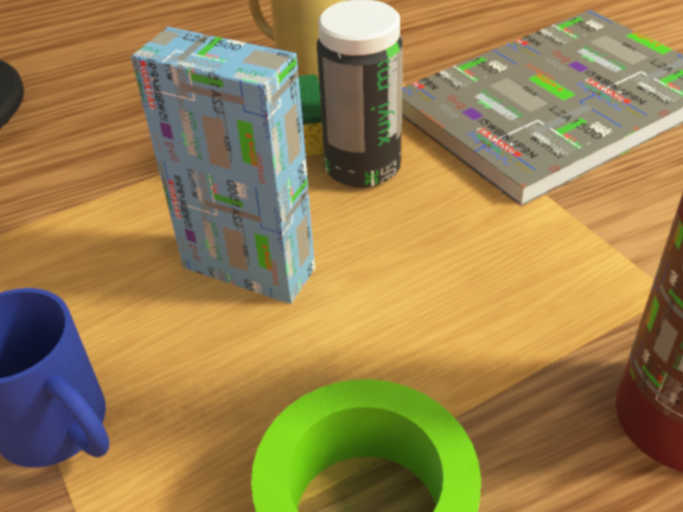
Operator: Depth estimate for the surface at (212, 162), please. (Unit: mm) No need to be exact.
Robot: 476 mm
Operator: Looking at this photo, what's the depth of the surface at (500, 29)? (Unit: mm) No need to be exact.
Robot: 793 mm
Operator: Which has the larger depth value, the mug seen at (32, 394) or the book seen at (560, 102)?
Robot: the book
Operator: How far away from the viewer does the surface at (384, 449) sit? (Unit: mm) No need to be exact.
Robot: 446 mm
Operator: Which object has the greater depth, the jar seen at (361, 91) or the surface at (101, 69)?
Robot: the surface at (101, 69)
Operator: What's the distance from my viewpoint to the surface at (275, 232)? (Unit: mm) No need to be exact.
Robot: 494 mm
